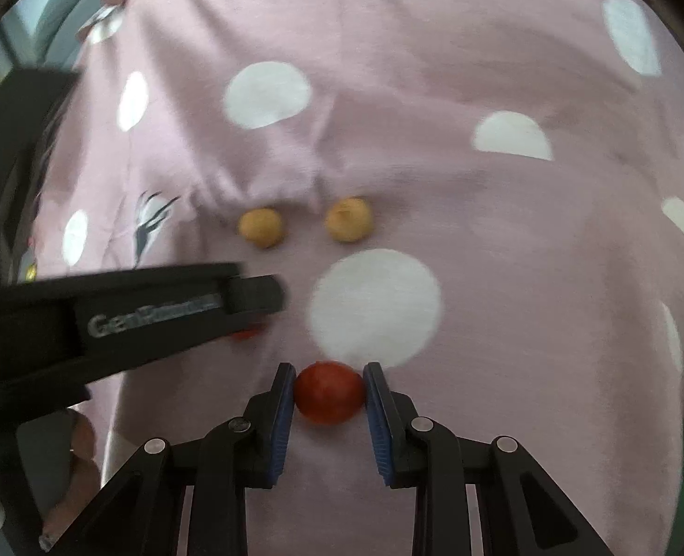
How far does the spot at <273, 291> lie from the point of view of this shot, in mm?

Estimated at 135 mm.

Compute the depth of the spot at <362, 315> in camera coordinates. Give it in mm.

The depth is 145 mm.

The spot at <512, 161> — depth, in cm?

It's about 14.1 cm away.

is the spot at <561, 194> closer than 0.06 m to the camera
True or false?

false

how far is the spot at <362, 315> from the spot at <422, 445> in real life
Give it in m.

0.082 m

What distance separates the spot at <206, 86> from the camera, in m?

0.179 m, roughly.

